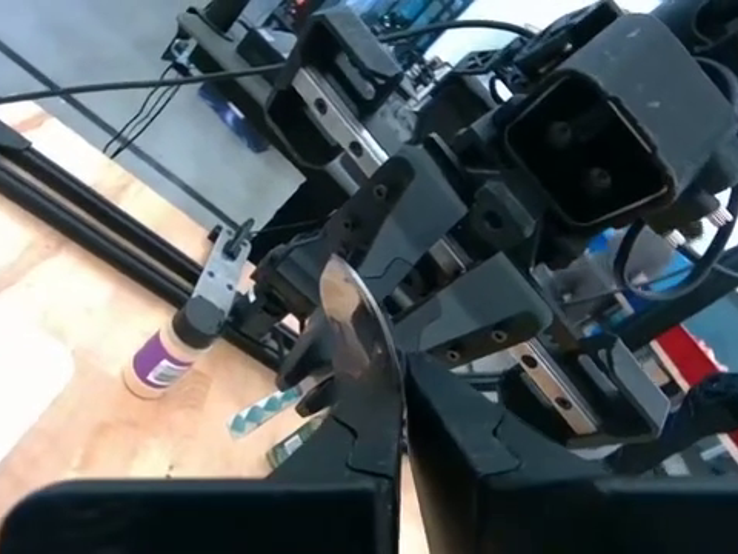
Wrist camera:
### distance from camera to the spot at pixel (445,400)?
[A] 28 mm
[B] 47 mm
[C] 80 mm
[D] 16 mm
C

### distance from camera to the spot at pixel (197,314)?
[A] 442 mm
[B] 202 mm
A

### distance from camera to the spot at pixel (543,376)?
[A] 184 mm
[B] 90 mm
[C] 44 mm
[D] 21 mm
A

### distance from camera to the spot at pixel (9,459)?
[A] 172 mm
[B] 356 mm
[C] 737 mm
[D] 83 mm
B

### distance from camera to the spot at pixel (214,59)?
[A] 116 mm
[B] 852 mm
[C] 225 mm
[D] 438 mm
B

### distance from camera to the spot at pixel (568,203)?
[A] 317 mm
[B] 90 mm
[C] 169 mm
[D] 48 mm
C

